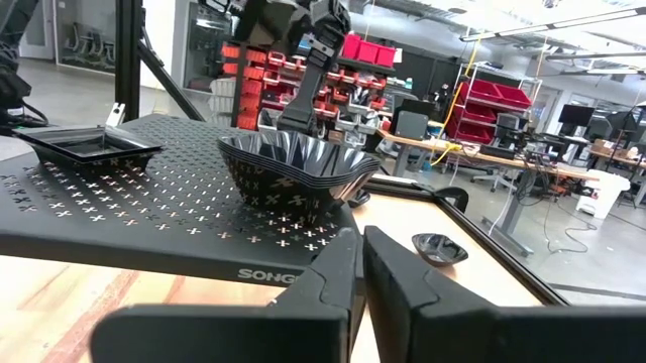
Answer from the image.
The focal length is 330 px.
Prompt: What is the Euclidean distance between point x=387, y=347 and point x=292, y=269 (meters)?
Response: 0.09m

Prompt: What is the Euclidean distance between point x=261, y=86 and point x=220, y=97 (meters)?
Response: 0.45m

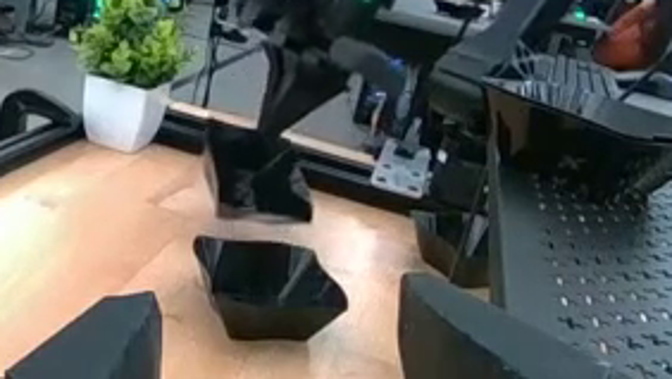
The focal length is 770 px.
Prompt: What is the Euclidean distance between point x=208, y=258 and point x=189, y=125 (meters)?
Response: 0.37m

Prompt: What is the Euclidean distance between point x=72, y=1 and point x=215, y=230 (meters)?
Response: 4.81m

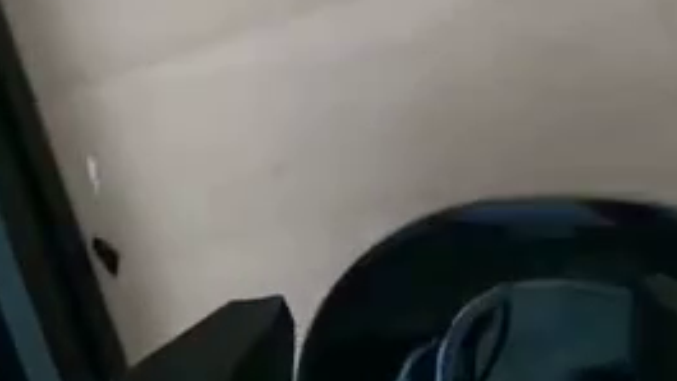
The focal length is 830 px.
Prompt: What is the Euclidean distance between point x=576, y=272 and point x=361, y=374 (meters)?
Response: 0.04m

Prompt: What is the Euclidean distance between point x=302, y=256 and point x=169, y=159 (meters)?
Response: 0.03m

